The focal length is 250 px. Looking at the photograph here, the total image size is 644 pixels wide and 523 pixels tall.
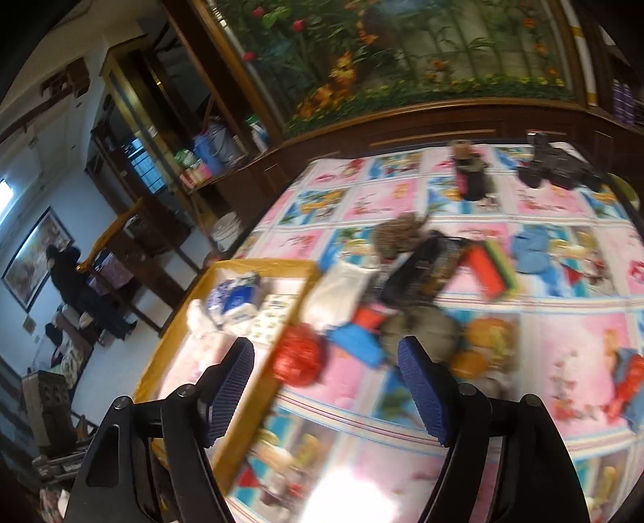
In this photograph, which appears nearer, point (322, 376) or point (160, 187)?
point (322, 376)

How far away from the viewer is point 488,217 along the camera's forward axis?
0.960 feet

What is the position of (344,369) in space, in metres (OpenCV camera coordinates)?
(0.019, 0.093, 0.240)

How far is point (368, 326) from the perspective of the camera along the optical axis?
237mm

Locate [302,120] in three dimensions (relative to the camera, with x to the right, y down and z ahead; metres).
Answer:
(-0.142, -0.930, 1.263)

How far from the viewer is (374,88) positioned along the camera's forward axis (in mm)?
998

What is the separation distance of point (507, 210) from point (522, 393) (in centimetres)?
26.0

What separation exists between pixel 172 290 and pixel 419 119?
1.433 metres

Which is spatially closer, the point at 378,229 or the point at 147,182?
the point at 378,229

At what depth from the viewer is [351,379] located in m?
0.229

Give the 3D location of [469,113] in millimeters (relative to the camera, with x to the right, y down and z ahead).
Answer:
(662, -753, 821)

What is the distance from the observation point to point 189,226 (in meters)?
3.536

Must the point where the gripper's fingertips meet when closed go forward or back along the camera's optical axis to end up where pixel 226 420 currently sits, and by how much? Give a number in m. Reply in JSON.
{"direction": "back", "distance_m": 0.054}

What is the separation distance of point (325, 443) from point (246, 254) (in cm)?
38.0

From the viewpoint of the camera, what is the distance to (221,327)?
0.321 meters

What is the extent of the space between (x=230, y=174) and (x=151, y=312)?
1.916 meters

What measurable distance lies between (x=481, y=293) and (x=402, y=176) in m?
0.321

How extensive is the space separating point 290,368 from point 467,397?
188 mm

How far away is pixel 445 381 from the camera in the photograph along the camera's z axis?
76 millimetres

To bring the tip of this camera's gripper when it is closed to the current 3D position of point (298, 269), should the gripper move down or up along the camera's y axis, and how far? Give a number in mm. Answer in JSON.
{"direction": "up", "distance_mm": 47}

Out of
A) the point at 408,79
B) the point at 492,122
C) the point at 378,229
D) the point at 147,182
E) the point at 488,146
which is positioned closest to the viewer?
the point at 378,229

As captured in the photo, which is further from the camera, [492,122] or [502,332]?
[492,122]

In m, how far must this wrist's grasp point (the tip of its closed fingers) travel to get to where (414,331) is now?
0.083

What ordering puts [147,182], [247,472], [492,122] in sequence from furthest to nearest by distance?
[147,182] → [492,122] → [247,472]

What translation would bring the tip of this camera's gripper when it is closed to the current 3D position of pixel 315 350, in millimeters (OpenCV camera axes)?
(-12, 36, 110)

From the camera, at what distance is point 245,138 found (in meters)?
1.432

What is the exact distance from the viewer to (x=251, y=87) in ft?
3.683
